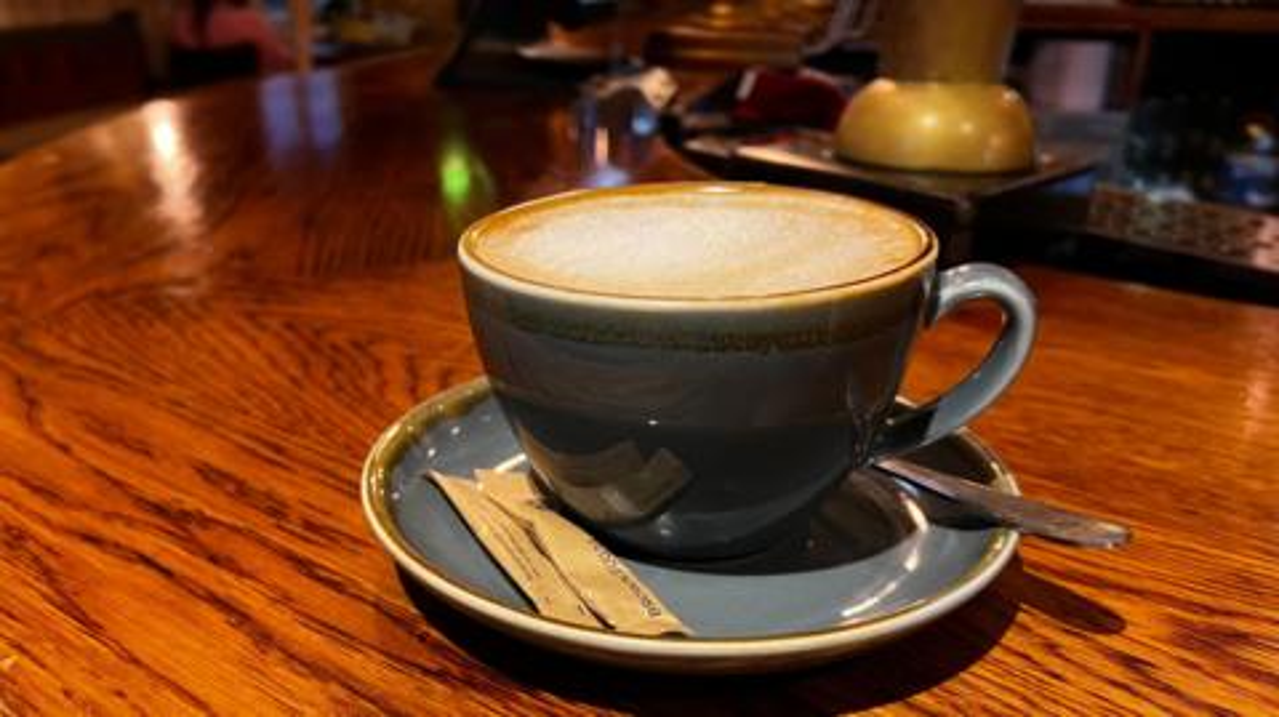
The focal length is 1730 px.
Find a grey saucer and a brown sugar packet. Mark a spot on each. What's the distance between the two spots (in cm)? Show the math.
Grey saucer: at (726, 603), depth ≈ 38.0 cm
Brown sugar packet: at (582, 561), depth ≈ 38.8 cm
Gap in the image plane ≈ 3.3 cm
Depth gap = 38.8 - 38.0 = 0.8 cm
Distance = √(gap in the image plane² + depth gap²) = √(3.3² + 0.8²) = 3.4 cm
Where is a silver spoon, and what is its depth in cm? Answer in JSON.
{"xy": [1013, 507], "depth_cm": 39.5}
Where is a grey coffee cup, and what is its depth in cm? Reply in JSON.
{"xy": [720, 382], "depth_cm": 36.5}
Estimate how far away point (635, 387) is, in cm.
36.9
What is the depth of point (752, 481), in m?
0.39
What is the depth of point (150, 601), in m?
0.39
